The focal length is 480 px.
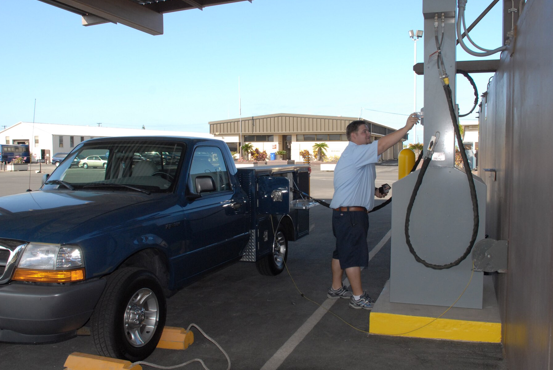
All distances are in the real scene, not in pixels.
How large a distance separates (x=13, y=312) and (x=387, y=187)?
12.8ft

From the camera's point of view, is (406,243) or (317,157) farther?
(317,157)

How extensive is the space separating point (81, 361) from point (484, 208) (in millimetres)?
3673

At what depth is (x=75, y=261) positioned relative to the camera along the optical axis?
3.41 metres

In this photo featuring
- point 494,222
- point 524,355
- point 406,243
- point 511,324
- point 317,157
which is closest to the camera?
point 524,355

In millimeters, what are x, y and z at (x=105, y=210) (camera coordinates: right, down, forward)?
(-1377, 202, 3874)

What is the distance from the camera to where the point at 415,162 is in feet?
16.6

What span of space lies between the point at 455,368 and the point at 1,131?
75903 mm

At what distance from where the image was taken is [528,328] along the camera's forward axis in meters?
2.88

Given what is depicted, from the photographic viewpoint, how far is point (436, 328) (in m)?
4.44

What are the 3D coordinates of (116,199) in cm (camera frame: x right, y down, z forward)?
(-141, 13, 421)

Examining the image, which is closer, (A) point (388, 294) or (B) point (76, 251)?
(B) point (76, 251)

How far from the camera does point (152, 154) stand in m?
5.00

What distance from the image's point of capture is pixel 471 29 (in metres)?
5.70

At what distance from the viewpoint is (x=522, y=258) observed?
129 inches

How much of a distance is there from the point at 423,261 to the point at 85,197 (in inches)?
125

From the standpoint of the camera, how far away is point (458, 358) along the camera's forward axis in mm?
4013

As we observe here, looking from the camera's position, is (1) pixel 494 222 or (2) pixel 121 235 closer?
(2) pixel 121 235

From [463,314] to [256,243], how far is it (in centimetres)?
251

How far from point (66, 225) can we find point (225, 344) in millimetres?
1767

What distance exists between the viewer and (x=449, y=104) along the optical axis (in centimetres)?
439

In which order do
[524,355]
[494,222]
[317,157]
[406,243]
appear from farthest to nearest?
[317,157] > [494,222] > [406,243] > [524,355]

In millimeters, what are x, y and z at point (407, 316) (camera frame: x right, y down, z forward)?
(1228, 1232, 4482)
